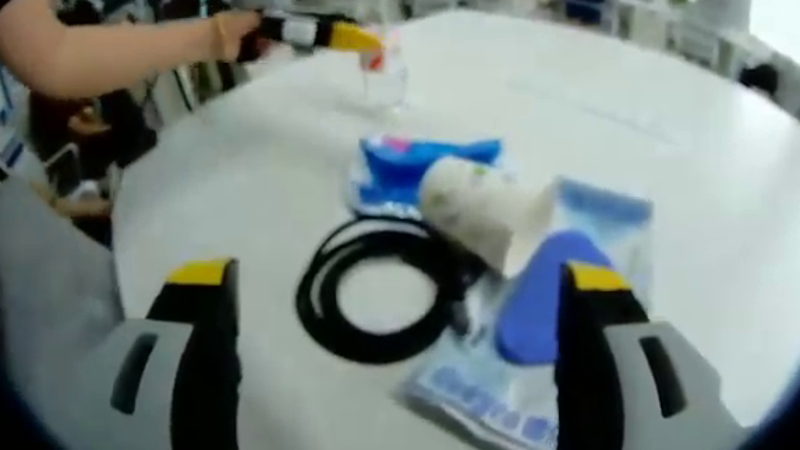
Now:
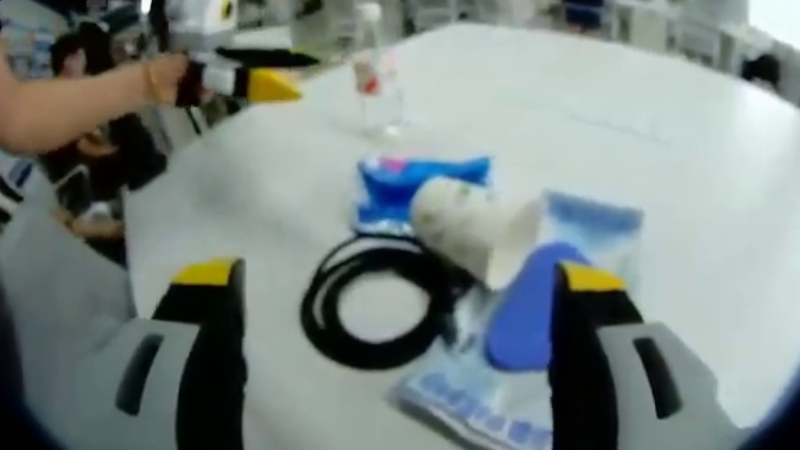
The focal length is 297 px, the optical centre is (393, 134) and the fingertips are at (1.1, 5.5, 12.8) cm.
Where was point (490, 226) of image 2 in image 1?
[508, 209]
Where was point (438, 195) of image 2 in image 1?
[451, 176]
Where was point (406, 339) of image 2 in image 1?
[412, 330]
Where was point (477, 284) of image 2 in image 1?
[488, 272]
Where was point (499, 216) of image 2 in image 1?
[518, 199]
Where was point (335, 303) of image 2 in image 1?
[334, 289]
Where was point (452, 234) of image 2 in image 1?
[468, 217]
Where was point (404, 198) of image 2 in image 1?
[412, 179]
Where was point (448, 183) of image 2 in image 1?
[461, 163]
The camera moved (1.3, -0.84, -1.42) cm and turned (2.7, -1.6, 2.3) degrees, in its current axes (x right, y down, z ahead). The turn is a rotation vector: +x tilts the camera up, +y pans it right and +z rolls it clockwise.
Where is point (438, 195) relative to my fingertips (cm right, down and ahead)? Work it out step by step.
Match in image 1: (451, 176)
Lens distortion: small
Corrected for the turn = (451, 176) rotated by (-2.7, 1.6, -2.3) degrees = (462, 188)
Disparity in x = 462 − 438 = 24 px
Pixels from centre = 462 − 393 = 69 px
Depth = (focal length × move right − pixels from centre × move ahead) ÷ disparity = (297 × 1.3 − 69 × (-1.42)) ÷ 24 = (386.1 − (-97.98)) ÷ 24 = 484.08 ÷ 24 = 20.2 cm
Right of the camera ≈ 3.1 cm
Down from the camera ≈ 4.3 cm
From the fingertips = (right, down, depth) − fingertips = (3.1, 4.3, 20.2) − (1.1, 5.5, 12.8) = (2.0, -1.2, 7.4) cm
Would closing now pinch that exact spot? no
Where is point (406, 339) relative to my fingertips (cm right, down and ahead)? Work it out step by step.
Match in image 1: (412, 330)
Lens distortion: too large to triangulate
Depth ≈ 16.1 cm
Right of the camera ≈ 0.8 cm
Down from the camera ≈ 13.4 cm
From the fingertips = (right, down, depth) − fingertips = (0.8, 13.4, 16.1) − (1.1, 5.5, 12.8) = (-0.3, 7.9, 3.3) cm
Would closing now pinch that exact spot? no
